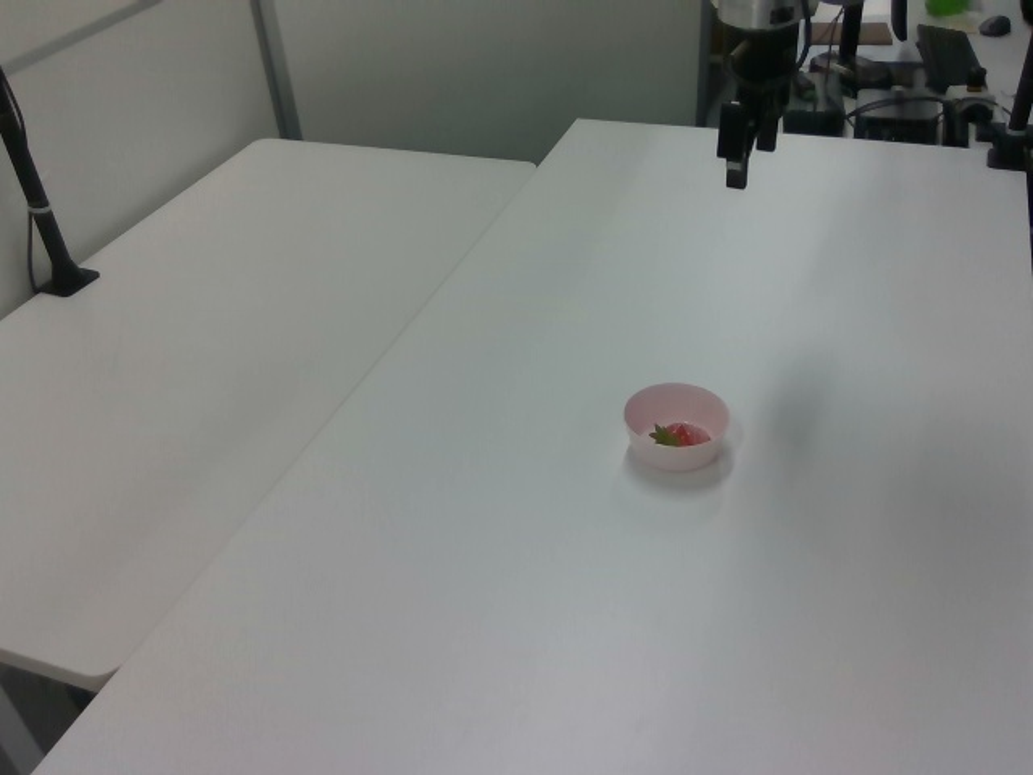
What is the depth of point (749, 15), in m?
0.95
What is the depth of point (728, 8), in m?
0.96
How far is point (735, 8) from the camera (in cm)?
95.5
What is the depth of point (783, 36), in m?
0.97
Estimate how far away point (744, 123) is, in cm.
99.7
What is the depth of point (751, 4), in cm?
94.2
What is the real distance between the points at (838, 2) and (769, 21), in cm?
11.0
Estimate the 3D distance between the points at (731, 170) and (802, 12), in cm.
16.8
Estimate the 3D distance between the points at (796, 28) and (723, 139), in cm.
12.7
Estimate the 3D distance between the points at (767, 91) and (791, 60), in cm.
4.7
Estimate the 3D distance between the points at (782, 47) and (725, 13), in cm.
6.6
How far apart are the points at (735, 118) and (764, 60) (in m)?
0.06
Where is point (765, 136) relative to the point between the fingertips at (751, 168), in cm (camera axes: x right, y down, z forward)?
2.0, -4.0, 1.6
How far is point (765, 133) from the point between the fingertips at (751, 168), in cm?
4.9
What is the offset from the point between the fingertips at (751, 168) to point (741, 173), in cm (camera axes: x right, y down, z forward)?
-2.2, 1.6, -4.8
